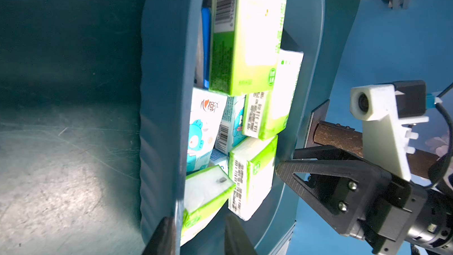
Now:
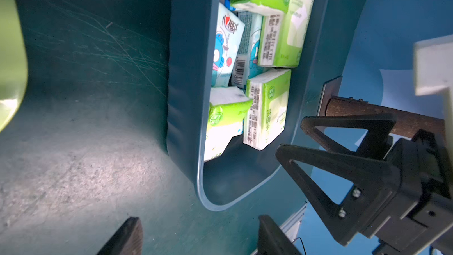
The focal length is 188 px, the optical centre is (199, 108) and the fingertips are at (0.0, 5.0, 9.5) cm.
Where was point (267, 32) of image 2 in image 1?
[251, 103]
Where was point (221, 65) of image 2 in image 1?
[200, 148]
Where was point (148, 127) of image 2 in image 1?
[120, 215]
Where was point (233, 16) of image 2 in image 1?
[214, 95]
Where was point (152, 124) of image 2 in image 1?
[124, 211]
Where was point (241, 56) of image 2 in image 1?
[224, 121]
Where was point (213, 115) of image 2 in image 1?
[189, 221]
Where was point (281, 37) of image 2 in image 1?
[266, 113]
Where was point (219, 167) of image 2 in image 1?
[198, 243]
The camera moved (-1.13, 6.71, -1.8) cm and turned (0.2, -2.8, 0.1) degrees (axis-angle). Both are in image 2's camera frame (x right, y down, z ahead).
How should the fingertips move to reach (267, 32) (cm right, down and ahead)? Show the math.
In image 1: (251, 103)
Lens distortion: small
With the camera's turn undone = (251, 103) rotated by (-0.2, 2.8, -0.1) degrees = (261, 103)
Disparity in y = 103 - 32 = 71 px
Pixels from centre = 103 - 108 = -5 px
Depth = (focal length * move down - pixels from centre * move ahead) / disparity = (188 * 6.71 - (-5) * (-1.8)) / 71 = (1261.48 - 9) / 71 = 1252.48 / 71 = 17.6 cm
Right of the camera: about 6.3 cm
Down from the camera: about -6.7 cm
From the fingertips = (right, down, depth) - fingertips = (6.3, -6.7, 17.6) - (0.0, 5.0, 9.5) = (6.3, -11.7, 8.1) cm
Between the fingers? no
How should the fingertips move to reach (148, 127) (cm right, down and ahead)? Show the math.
In image 1: (120, 215)
Lens distortion: small
With the camera's turn undone = (120, 215) rotated by (-0.2, 2.8, -0.1) degrees = (131, 214)
Disparity in y = 214 - 127 = 87 px
Pixels from centre = 214 - 108 = 106 px
Depth = (focal length * move down - pixels from centre * move ahead) / disparity = (188 * 6.71 - 106 * (-1.8)) / 87 = (1261.48 - (-190.8)) / 87 = 1452.28 / 87 = 16.7 cm
Right of the camera: about -4.5 cm
Down from the camera: about 1.5 cm
From the fingertips = (right, down, depth) - fingertips = (-4.5, 1.5, 16.7) - (0.0, 5.0, 9.5) = (-4.5, -3.5, 7.2) cm
Between the fingers? no
